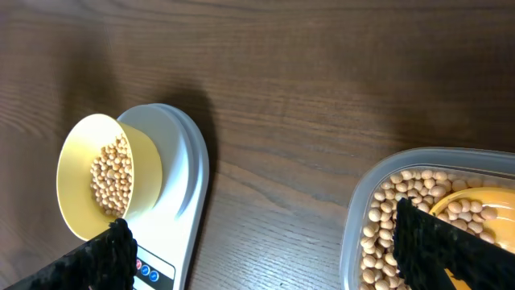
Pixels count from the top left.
The along-axis distance from the fingertips to the scale seen at (194, 170) works out to 156 millimeters.
The yellow scoop seen at (504, 216) is located 140 millimeters from the end effector's fingertips.
From the hand's current position, the scale seen at (194, 170) is to the left.
